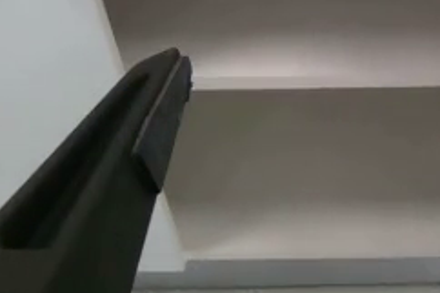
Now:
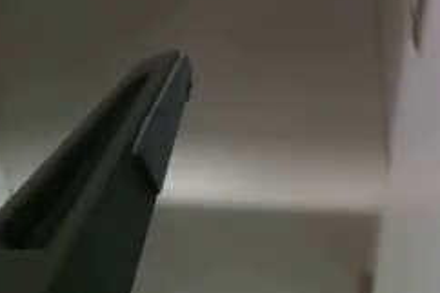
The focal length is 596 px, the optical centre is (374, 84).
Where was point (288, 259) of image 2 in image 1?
[377, 156]
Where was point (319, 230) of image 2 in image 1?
[403, 128]
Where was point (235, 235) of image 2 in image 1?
[324, 138]
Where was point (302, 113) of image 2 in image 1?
[392, 3]
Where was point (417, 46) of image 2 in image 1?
out of view
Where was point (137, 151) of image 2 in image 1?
on the gripper
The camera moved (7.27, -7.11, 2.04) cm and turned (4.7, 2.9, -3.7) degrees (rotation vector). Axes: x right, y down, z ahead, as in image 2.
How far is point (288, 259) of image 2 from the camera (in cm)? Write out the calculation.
Same point in image 1: (377, 156)
Lens distortion: small
Corrected for the turn = (377, 156) rotated by (-4.7, -2.9, 3.7) degrees = (340, 205)
Disparity in y = 205 − 259 = -54 px
Pixels from centre = 205 − 84 = 121 px
Depth = (focal length × move down − pixels from centre × move ahead) / disparity = (596 × (-7.11) − 121 × 2.04) / (-54) = (-4237.56 − 246.84) / (-54) = -4484.4 / (-54) = 83.0 cm
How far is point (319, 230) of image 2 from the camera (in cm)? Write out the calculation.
Same point in image 1: (403, 128)
Lens distortion: small
Corrected for the turn = (403, 128) rotated by (-4.7, -2.9, 3.7) degrees = (368, 178)
Disparity in y = 178 − 230 = -52 px
Pixels from centre = 178 − 84 = 94 px
Depth = (focal length × move down − pixels from centre × move ahead) / disparity = (596 × (-7.11) − 94 × 2.04) / (-52) = (-4237.56 − 191.76) / (-52) = -4429.32 / (-52) = 85.2 cm
